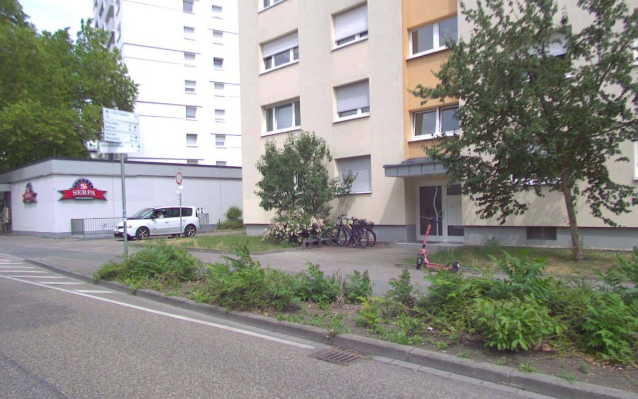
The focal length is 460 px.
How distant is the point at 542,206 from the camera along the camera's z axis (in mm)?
13266

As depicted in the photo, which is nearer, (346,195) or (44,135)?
(346,195)

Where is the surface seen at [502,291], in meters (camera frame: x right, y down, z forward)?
(2.13, 1.05, 5.55)

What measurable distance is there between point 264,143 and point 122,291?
12475 millimetres

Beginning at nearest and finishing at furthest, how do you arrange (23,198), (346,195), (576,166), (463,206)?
(576,166)
(463,206)
(346,195)
(23,198)

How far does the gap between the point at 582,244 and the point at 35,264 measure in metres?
16.0

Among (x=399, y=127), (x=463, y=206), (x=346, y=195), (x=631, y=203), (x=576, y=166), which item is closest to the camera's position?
(x=576, y=166)

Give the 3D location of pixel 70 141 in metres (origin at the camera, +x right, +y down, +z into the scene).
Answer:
(-18.47, -4.20, 33.32)

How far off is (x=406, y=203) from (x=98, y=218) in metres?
19.1

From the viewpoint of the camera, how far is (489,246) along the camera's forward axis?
14.3 metres

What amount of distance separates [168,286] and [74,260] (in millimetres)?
9175

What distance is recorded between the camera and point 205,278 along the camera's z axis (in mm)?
9493

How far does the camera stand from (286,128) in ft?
67.9

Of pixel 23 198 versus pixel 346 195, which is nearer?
pixel 346 195

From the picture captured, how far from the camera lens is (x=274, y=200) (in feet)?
54.5

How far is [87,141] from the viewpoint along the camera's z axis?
33.1 meters

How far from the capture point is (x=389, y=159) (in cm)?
1654

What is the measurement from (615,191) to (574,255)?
6.85 ft

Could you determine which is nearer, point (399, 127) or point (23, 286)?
point (23, 286)

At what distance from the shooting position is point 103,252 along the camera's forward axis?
18.6 m

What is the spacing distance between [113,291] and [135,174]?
20260 millimetres

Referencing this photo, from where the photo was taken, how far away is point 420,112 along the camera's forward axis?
53.6ft

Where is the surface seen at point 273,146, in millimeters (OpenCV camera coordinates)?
(-2051, -2300, 20452)
